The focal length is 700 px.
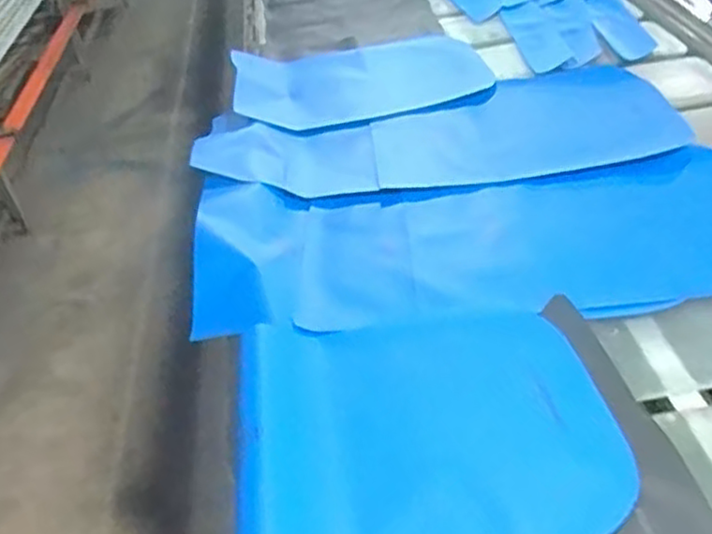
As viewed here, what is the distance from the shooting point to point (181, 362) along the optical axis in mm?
2269

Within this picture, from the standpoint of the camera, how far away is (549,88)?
160.5 centimetres

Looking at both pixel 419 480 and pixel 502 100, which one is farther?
pixel 502 100

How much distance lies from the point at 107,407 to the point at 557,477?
1.659 meters

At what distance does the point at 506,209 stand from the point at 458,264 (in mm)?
172

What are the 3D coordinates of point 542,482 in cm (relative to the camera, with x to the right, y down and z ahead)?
(21.4, 24.8, 80.7)

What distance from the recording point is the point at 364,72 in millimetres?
1771

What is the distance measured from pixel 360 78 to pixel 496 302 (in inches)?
36.02

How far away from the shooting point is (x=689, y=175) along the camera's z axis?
1236 millimetres

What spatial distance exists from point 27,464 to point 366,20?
1.613 meters

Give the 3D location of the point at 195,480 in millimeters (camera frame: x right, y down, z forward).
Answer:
(-433, 575, 1898)

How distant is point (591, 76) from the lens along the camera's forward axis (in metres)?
1.620

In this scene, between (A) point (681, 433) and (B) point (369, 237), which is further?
(B) point (369, 237)

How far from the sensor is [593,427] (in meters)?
0.850

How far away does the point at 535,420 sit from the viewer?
34.15 inches

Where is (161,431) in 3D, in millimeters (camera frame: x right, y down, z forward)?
(-561, 475, 2032)

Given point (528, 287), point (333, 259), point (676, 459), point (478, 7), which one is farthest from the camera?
point (478, 7)

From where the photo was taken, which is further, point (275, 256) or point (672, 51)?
point (672, 51)

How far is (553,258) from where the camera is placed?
3.582 feet

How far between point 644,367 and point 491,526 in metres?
0.314

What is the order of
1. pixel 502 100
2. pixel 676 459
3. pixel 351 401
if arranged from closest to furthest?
pixel 676 459, pixel 351 401, pixel 502 100

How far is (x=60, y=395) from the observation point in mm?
2208

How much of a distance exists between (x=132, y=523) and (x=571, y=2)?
5.938 feet
